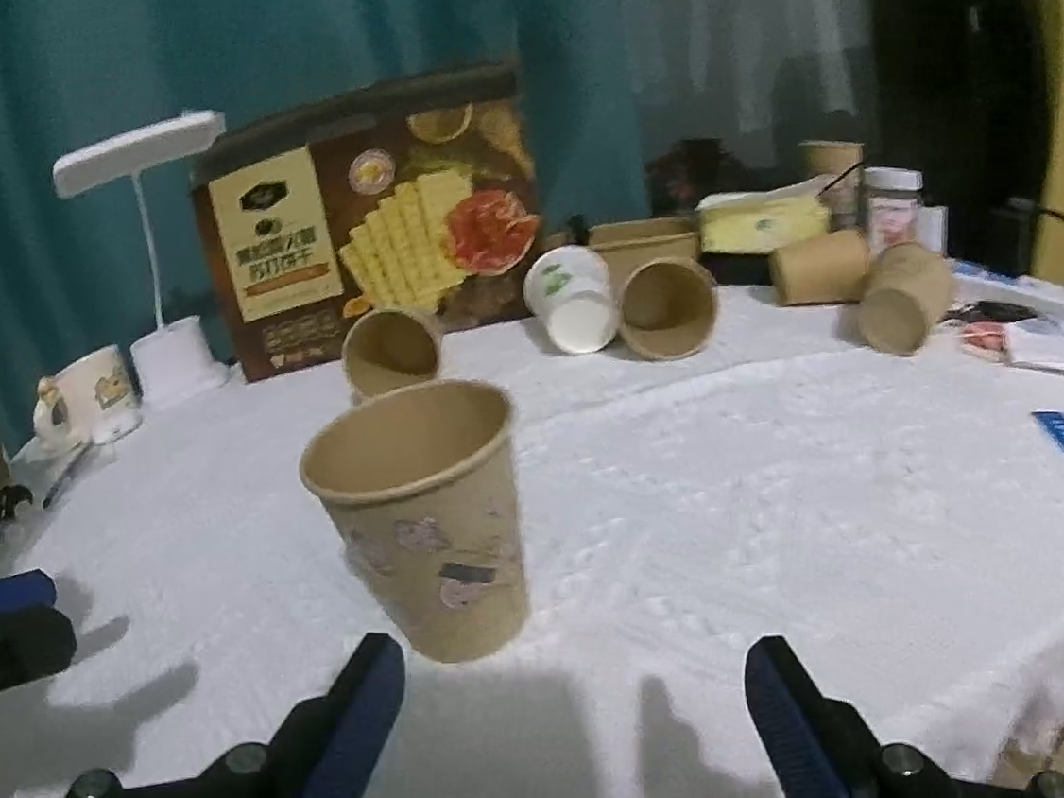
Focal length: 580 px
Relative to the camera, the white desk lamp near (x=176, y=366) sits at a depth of 20.4 inches.
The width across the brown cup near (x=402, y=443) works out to 2.2 inches.
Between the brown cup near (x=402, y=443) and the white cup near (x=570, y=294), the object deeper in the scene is the white cup.
